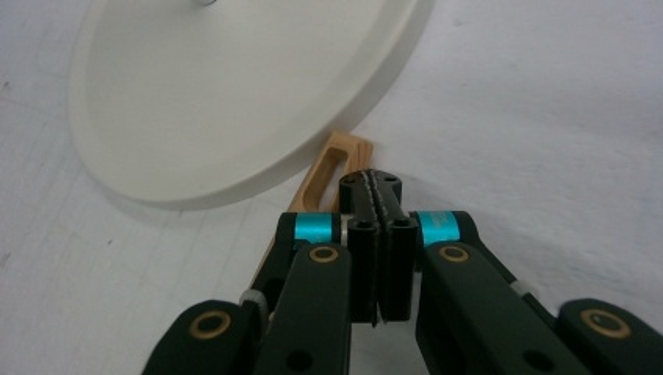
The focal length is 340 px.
Depth reading at pixel (407, 194) in mm? Format: JSON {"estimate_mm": 108}
Depth reading at pixel (285, 258) in mm? Format: JSON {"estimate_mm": 75}
Depth reading at pixel (103, 55) in mm? Format: JSON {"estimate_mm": 178}
Depth reading at pixel (657, 121) in mm? Format: JSON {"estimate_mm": 86}
Depth reading at pixel (460, 213) in mm? Format: JSON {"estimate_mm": 80}
